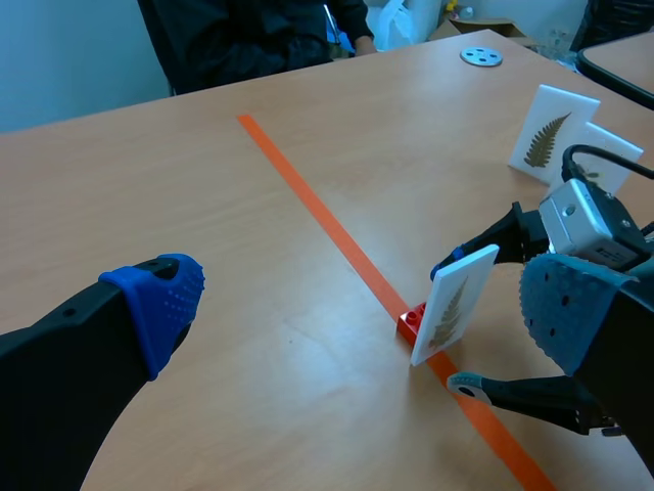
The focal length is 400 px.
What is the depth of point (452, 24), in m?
1.87
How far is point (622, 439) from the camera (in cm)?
29.9
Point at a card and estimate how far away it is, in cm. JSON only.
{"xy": [460, 281], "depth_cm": 27.1}
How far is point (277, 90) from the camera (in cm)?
60.3
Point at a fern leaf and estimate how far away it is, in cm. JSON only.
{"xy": [542, 147], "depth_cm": 48.1}
